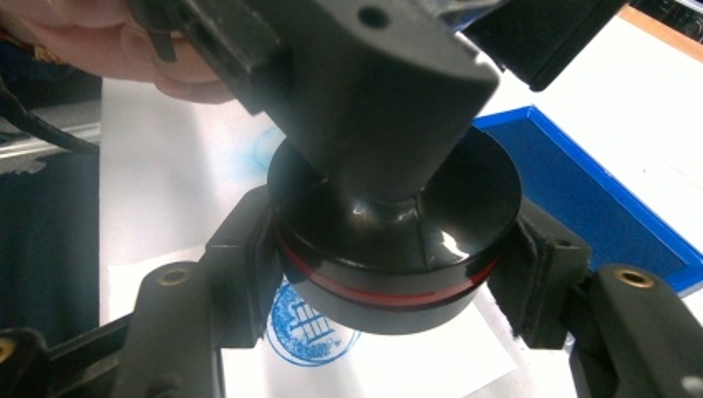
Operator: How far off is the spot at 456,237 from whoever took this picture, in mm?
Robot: The camera is 70 millimetres from the spot at 456,237.
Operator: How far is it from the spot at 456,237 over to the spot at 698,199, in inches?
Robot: About 9.7 inches.
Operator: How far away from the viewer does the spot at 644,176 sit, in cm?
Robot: Its depth is about 22.9 centimetres.
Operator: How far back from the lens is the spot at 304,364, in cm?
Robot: 14.4 centimetres, roughly.
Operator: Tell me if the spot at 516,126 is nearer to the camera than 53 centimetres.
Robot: Yes
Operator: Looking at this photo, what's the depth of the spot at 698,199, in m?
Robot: The depth is 0.220 metres.
